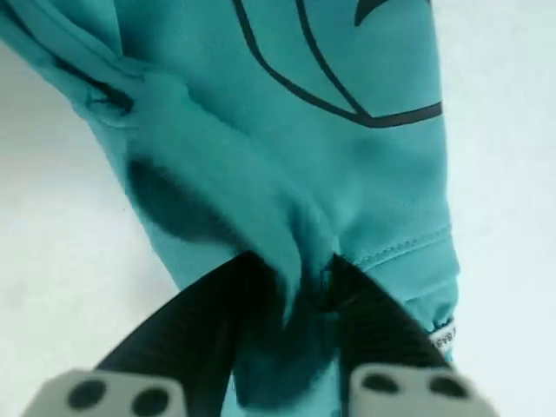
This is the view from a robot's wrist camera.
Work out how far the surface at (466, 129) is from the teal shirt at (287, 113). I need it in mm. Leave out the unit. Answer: 79
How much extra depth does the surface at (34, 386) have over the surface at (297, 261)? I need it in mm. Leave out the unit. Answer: 22
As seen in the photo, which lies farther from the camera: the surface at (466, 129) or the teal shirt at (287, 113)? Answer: surface at (466, 129)
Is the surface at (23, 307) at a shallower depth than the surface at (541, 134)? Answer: Yes.
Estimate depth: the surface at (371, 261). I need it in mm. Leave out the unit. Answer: 155
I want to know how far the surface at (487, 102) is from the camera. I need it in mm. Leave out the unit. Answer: 163
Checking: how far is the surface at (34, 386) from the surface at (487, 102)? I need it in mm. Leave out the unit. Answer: 222
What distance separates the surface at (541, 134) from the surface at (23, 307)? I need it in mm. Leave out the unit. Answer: 226
